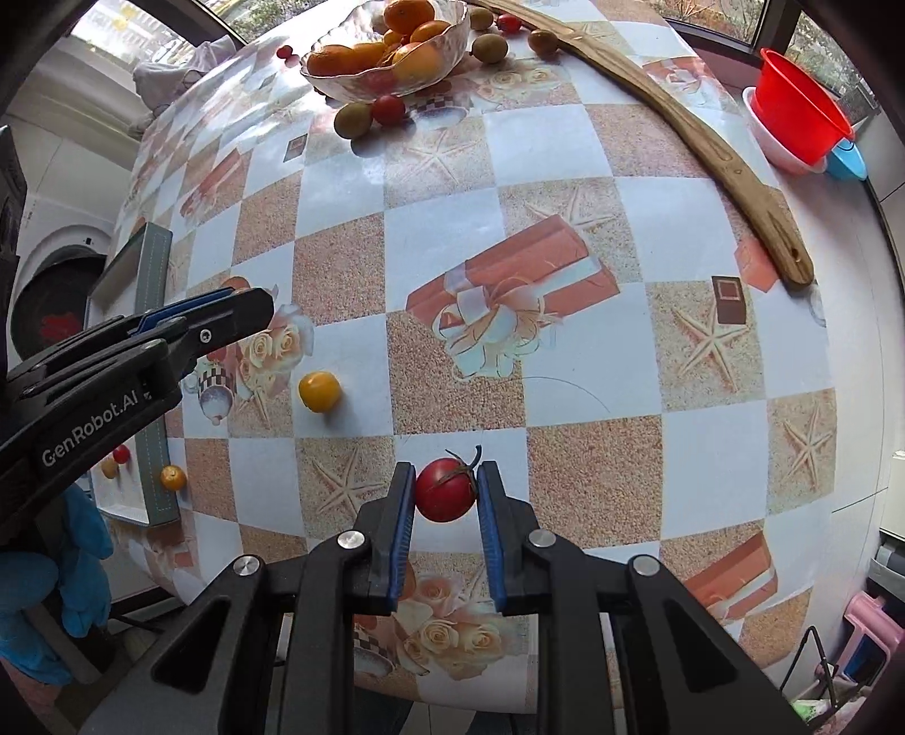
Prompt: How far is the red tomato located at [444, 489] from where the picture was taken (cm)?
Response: About 11.1 centimetres.

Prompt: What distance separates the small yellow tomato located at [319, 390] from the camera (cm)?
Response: 17.1 centimetres, roughly.

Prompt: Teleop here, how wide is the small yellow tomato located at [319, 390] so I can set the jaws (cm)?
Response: Approximately 2.4 centimetres.

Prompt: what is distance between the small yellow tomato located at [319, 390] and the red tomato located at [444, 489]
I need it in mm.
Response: It's about 93 millimetres.

